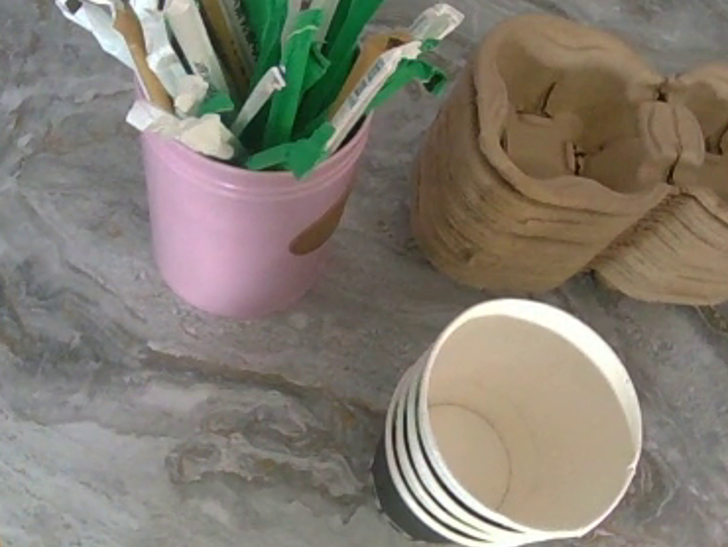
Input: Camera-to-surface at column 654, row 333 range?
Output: Around 19.5 in
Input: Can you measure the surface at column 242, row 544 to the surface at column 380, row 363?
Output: Around 4.9 in
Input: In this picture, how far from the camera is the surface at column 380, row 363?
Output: Around 17.9 in
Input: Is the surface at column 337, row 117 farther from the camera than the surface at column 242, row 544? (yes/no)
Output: No
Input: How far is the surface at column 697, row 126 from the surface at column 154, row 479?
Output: Around 13.2 in
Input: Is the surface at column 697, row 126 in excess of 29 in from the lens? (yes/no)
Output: No
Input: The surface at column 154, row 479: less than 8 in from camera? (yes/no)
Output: No
